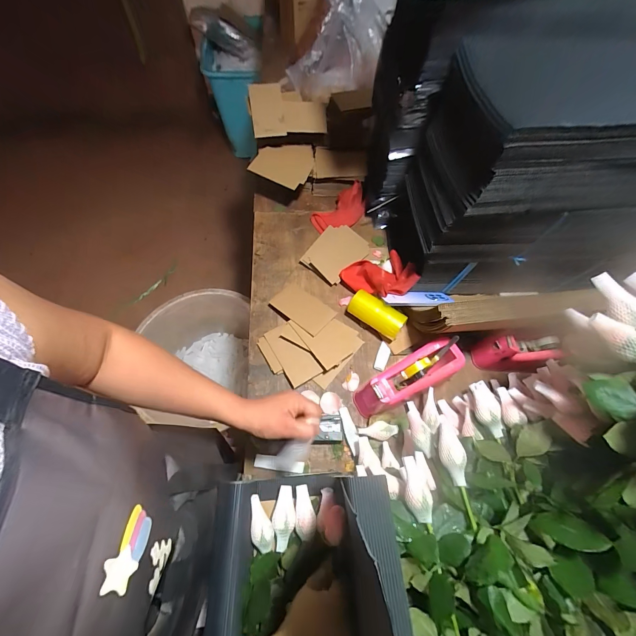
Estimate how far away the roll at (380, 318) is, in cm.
66.4
